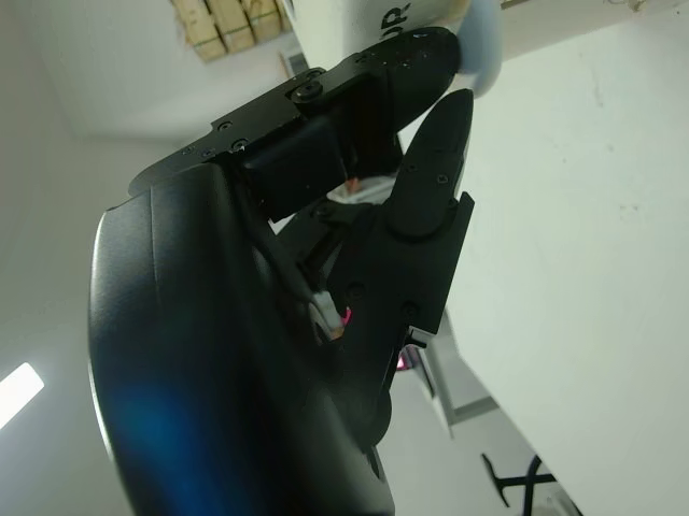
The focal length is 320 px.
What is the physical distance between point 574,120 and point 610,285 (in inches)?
4.48

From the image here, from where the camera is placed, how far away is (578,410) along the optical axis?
0.31 meters

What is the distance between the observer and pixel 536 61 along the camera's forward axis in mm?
201

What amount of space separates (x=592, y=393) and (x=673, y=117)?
0.25 meters

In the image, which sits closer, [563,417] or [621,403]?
[621,403]

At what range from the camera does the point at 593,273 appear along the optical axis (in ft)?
0.74

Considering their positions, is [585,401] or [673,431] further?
[585,401]

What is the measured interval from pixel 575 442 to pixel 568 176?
30.9 cm

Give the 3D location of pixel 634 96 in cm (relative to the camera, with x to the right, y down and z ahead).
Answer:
(14.7, -7.5, 15.3)

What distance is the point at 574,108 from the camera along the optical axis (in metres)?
0.19

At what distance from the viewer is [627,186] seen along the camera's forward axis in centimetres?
17.6

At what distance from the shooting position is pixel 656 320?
0.628 ft

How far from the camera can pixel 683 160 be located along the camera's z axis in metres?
0.14

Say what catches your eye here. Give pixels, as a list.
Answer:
- pale knob (482, 42)

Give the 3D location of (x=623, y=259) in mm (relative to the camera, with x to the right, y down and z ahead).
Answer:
(180, 6, 198)

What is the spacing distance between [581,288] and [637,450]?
0.14 meters

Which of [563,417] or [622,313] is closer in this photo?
[622,313]

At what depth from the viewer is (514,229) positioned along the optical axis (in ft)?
0.99
